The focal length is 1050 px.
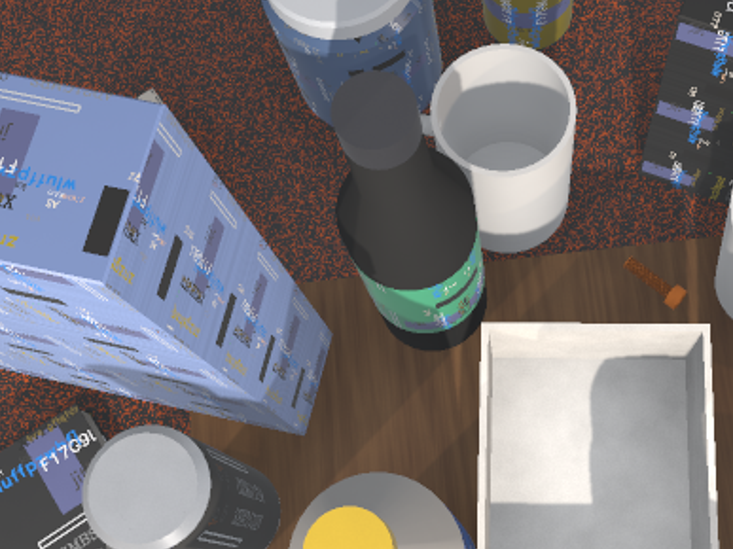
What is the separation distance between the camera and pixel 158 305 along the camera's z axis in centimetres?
34.9

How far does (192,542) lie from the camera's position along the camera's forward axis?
445 millimetres

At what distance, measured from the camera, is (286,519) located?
558 millimetres

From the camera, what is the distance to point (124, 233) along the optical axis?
31.6 centimetres

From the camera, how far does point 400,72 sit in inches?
22.13

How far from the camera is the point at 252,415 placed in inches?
21.05

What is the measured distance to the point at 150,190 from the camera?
32.7 centimetres

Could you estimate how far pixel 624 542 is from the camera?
0.524 metres
